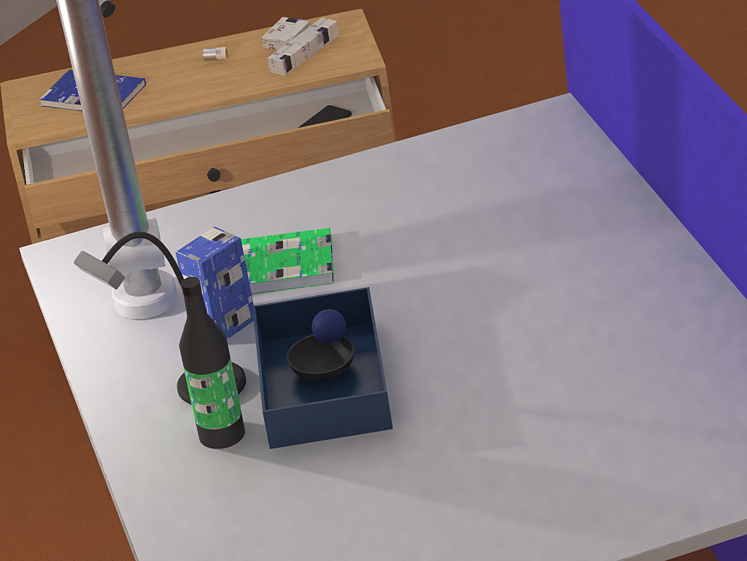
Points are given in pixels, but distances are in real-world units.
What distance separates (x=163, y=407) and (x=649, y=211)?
3.119 ft

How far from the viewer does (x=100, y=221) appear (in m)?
5.038

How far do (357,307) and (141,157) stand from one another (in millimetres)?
1185

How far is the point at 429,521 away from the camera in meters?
3.565

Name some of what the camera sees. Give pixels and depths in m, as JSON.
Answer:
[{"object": "bottle", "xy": [209, 373], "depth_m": 3.695}, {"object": "bowl", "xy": [320, 358], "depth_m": 3.936}]

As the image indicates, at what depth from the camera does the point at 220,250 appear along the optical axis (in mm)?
3946

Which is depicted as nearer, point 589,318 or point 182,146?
point 589,318

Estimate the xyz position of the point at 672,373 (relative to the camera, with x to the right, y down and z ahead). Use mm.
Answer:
(482, 150, 3789)

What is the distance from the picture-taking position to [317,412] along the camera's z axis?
3731mm

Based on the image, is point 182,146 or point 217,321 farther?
point 182,146

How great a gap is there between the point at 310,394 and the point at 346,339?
120 mm

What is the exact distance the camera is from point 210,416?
3.743 meters

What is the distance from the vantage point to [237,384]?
12.751 feet

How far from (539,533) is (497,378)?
1.299 ft

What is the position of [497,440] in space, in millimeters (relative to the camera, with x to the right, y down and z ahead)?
(196, 252, 3706)

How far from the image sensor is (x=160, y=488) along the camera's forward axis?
371.6 centimetres

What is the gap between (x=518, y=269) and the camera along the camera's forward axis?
13.418 ft

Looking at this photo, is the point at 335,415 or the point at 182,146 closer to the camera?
the point at 335,415
